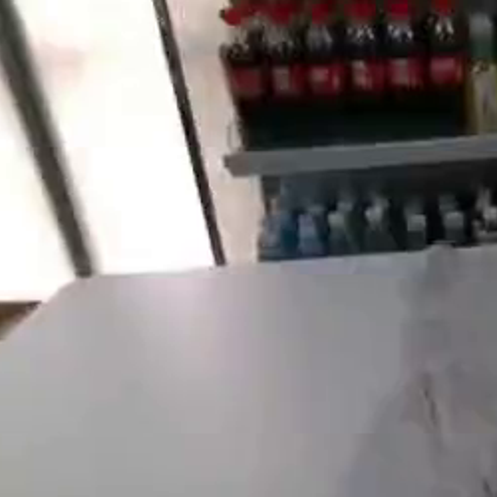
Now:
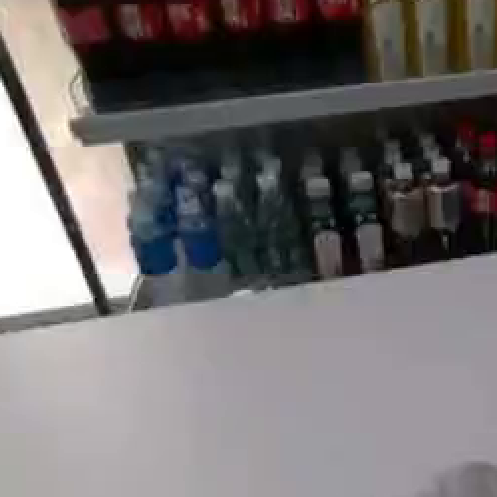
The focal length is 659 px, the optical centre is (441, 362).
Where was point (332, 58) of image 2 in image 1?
[439, 115]
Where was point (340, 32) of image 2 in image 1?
[447, 95]
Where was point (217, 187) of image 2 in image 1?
[332, 217]
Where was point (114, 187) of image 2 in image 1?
[249, 213]
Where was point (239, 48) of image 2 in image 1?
[364, 104]
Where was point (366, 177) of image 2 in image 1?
[459, 217]
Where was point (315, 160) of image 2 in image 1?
[416, 201]
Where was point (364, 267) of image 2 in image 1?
hidden
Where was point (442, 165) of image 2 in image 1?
out of view
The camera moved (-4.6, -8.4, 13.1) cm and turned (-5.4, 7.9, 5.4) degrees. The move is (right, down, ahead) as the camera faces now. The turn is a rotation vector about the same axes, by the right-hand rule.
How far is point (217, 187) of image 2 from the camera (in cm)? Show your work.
In image 1: (332, 217)
Lens distortion: small
With the camera's turn undone = (332, 217) rotated by (5.4, -7.9, -5.4) degrees = (215, 160)
Shift in y = 160 - 187 = -27 px
Pixels from centre = 160 - 362 = -202 px
Depth = (focal length · move down - pixels from centre · move ahead) / shift = (659 · (-8.4) - (-202) · 13.1) / (-27) = (-5535.6 - (-2646.2)) / (-27) = -2889.4 / (-27) = 107.0 cm
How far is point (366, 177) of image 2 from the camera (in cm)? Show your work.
In image 1: (459, 217)
Lens distortion: small
With the camera's turn undone = (459, 217) rotated by (5.4, -7.9, -5.4) degrees = (350, 152)
Shift in y = 152 - 177 = -25 px
Pixels from centre = 152 - 362 = -210 px
Depth = (focal length · move down - pixels from centre · move ahead) / shift = (659 · (-8.4) - (-210) · 13.1) / (-25) = (-5535.6 - (-2751)) / (-25) = -2784.6 / (-25) = 111.4 cm
